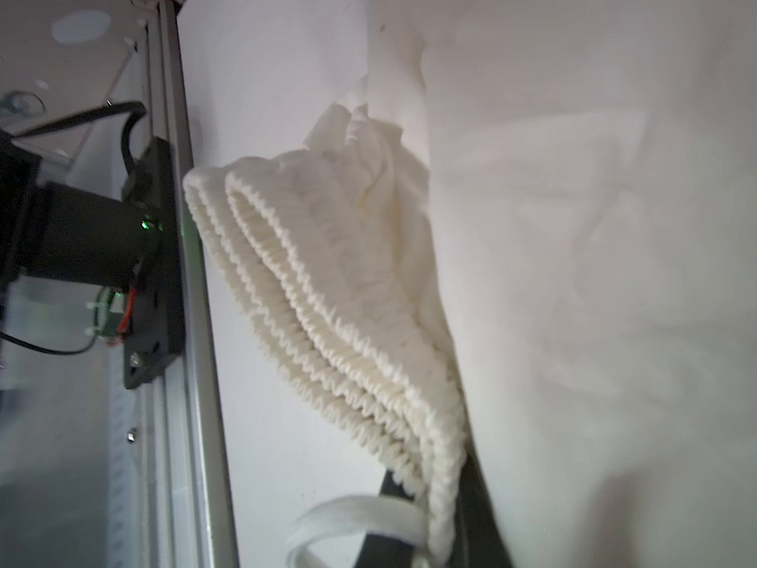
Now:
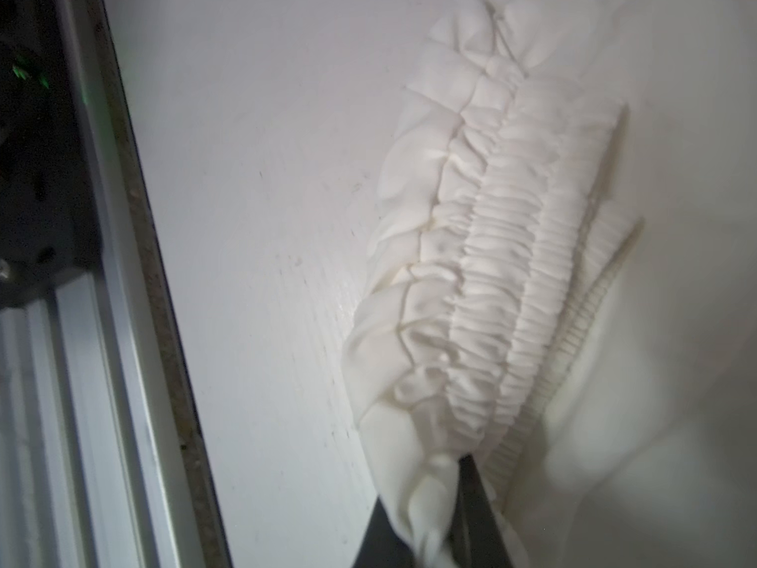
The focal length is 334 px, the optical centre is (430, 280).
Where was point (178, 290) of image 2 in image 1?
[223, 370]
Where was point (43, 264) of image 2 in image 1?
[155, 353]
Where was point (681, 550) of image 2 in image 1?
out of view
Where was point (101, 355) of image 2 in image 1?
[183, 419]
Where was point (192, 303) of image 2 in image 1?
[229, 380]
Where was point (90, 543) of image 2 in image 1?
[173, 563]
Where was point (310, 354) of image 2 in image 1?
[294, 425]
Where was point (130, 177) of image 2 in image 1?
[203, 285]
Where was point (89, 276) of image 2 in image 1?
[180, 360]
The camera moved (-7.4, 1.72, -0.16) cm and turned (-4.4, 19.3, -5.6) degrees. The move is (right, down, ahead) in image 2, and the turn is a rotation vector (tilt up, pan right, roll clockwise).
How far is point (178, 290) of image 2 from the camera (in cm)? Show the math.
In image 1: (223, 370)
Lens distortion: small
Without the rotation = (223, 370) rotated by (4.4, -19.3, 5.6) degrees = (13, 335)
Disparity in x = 13 - 178 = -165 px
Pixels from centre = 13 - 430 = -417 px
Depth = (focal length * move right - pixels from centre * move ahead) / disparity = (334 * (-7.4) - (-417) * (-0.16)) / (-165) = (-2471.6 - 66.72) / (-165) = -2538.32 / (-165) = 15.4 cm
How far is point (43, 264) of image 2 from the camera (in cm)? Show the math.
In image 1: (155, 353)
Lens distortion: small
Without the rotation = (155, 353) rotated by (4.4, -19.3, 5.6) degrees = (-122, 308)
Disparity in x = -122 - 43 = -165 px
Pixels from centre = -122 - 430 = -552 px
Depth = (focal length * move right - pixels from centre * move ahead) / disparity = (334 * (-7.4) - (-552) * (-0.16)) / (-165) = (-2471.6 - 88.32) / (-165) = -2559.92 / (-165) = 15.5 cm
